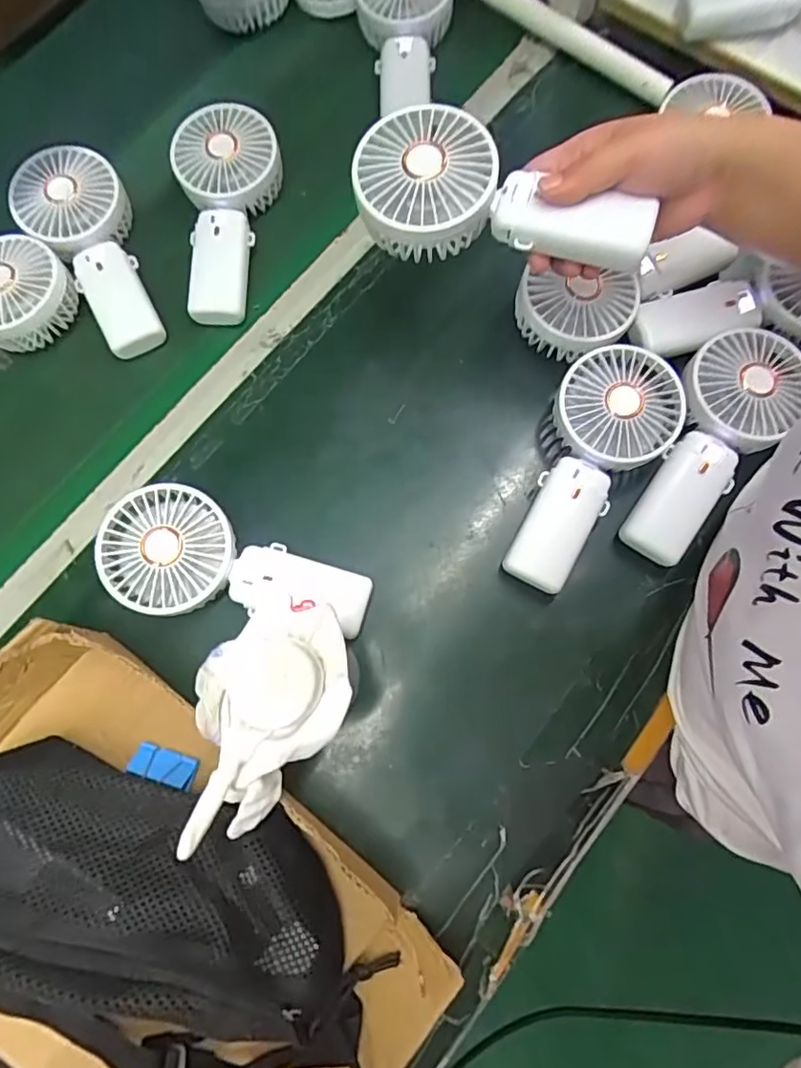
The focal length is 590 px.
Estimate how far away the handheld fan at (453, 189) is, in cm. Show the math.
Opposite edges: (352, 189), (658, 202)
Actual span: about 19.1 cm
Span in pixels = sqrt((658 - 352)^2 + (202 - 189)^2) = 306 px
Depth = focal length * actual span / span in pixels = 590 * 19.1 / 306 = 36.8 cm
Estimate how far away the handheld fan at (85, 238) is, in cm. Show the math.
Opposite edges: (29, 157), (164, 343)
Actual span: about 19.4 cm
Span in pixels = sqrt((164 - 29)^2 + (343 - 157)^2) = 230 px
Depth = focal length * actual span / span in pixels = 590 * 19.4 / 230 = 49.8 cm
